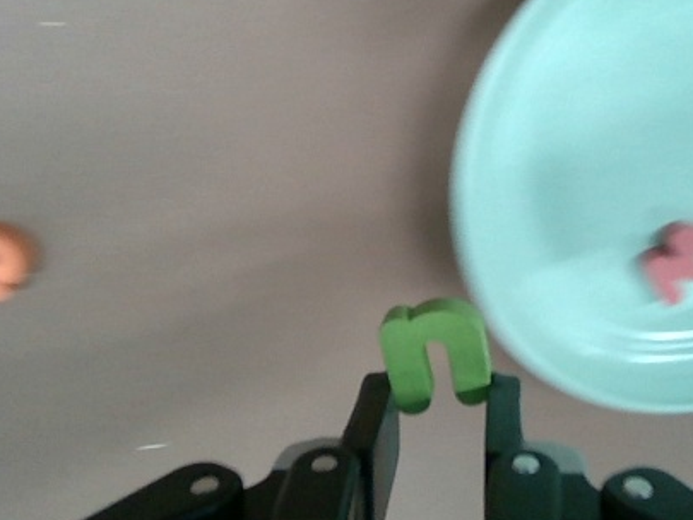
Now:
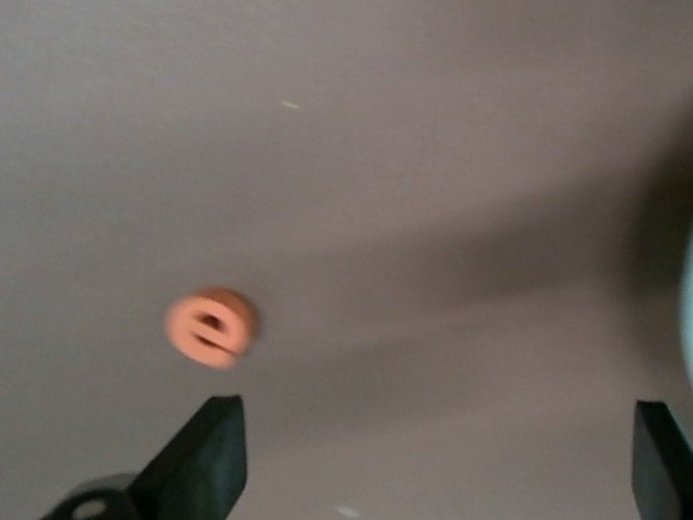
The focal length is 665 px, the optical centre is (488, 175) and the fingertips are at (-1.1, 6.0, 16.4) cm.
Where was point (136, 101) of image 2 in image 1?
out of view
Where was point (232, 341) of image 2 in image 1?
[5, 273]
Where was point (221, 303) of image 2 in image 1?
out of view
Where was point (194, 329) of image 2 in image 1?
out of view
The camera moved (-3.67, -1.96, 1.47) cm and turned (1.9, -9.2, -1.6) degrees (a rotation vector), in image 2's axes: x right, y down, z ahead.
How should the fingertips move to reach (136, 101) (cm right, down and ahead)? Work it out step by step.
Same point in image 1: out of view, so can't triangulate
Depth ≈ 20.6 cm
Right of the camera = (x − centre x) × depth / focal length = (136 − 488) × 20.6 / 665 = -10.9 cm
Down from the camera = (y − centre y) × depth / focal length = (101 − 175) × 20.6 / 665 = -2.3 cm
Offset = (right, down, depth) − fingertips = (-10.9, -2.3, 20.6) − (-1.1, 6.0, 16.4) = (-9.8, -8.3, 4.2) cm
Between the fingers? no
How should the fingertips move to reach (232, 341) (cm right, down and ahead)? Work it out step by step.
Same point in image 1: (5, 273)
Lens distortion: small
With the camera's turn undone = (5, 273) rotated by (-1.9, 9.2, 1.6) degrees = (148, 274)
Shift in x = 148 − 232 = -84 px
Pixels from centre = 148 − 488 = -340 px
Depth = (focal length × move right − pixels from centre × move ahead) / shift = (665 × (-3.67) − (-340) × 1.47) / (-84) = (-2440.55 − (-499.8)) / (-84) = -1940.75 / (-84) = 23.1 cm
Right of the camera = (x − centre x) × depth / focal length = (232 − 488) × 23.1 / 665 = -8.9 cm
Down from the camera = (y − centre y) × depth / focal length = (341 − 175) × 23.1 / 665 = 5.8 cm
Offset = (right, down, depth) − fingertips = (-8.9, 5.8, 23.1) − (-1.1, 6.0, 16.4) = (-7.8, -0.2, 6.7) cm
Between the fingers? no
